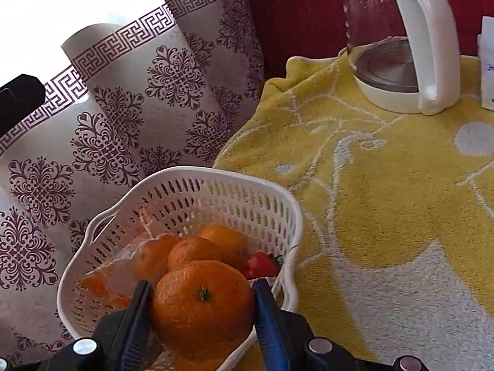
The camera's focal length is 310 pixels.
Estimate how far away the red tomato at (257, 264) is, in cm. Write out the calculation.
True size: about 2.8 cm
Edges: (242, 267), (277, 262)
Size in pixels = sqrt((277 - 242)^2 + (267 - 262)^2) = 35 px
Depth = focal length * true size / size in pixels = 310 * 2.8 / 35 = 24.8 cm
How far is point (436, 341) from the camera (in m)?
0.147
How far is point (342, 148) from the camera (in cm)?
28.2
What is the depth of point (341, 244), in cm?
22.9
